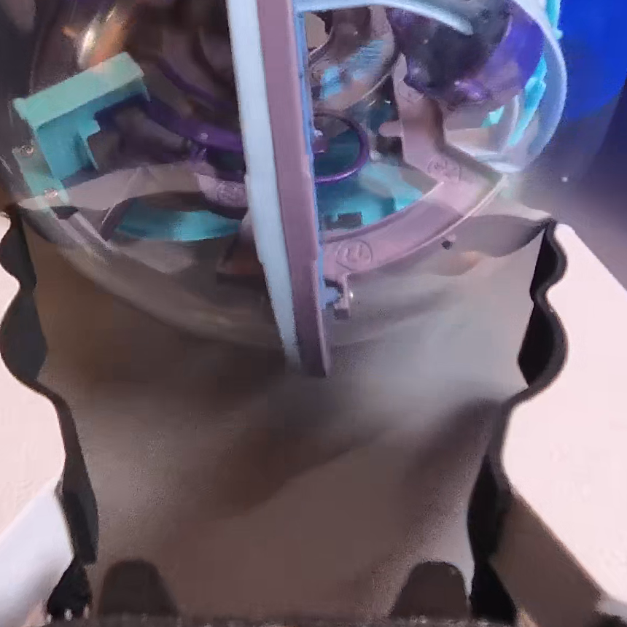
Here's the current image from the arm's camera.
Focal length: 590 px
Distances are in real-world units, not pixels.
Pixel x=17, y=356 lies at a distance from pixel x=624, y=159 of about 19cm.
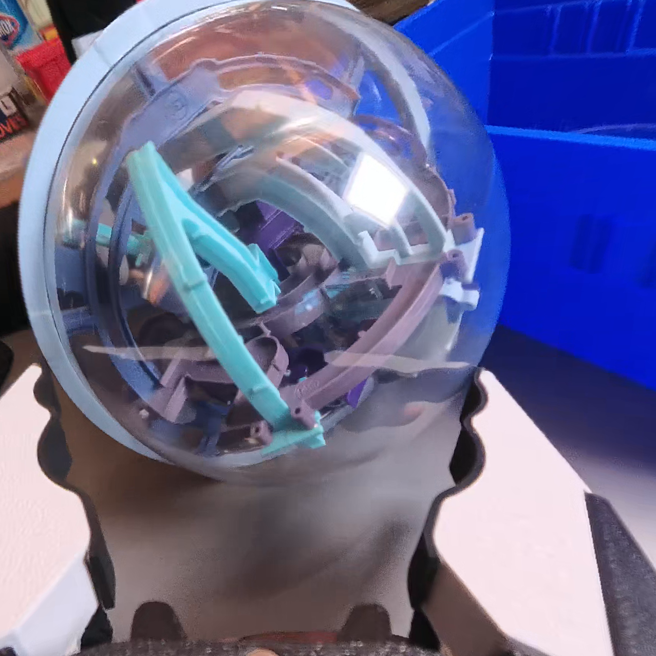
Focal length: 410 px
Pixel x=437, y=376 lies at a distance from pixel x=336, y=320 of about 4cm.
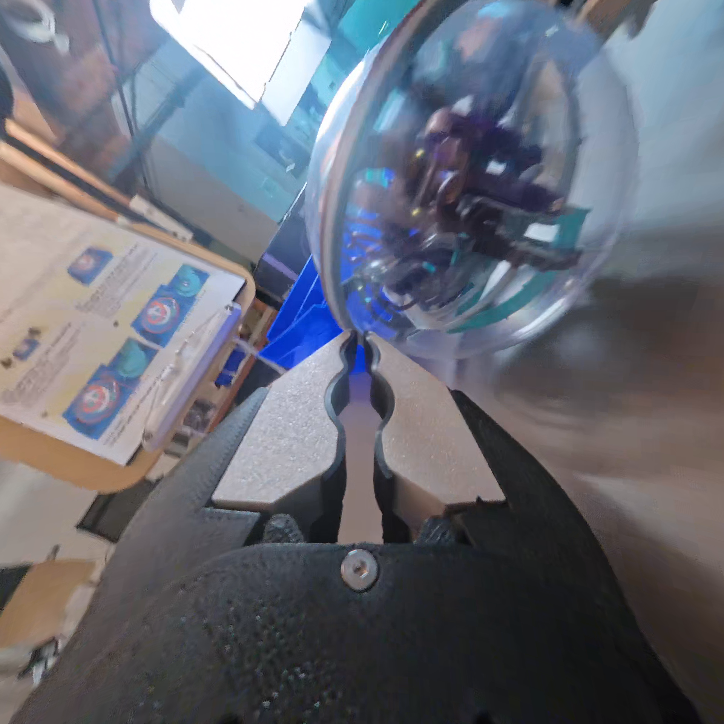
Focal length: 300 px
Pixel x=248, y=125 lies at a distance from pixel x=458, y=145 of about 580cm.
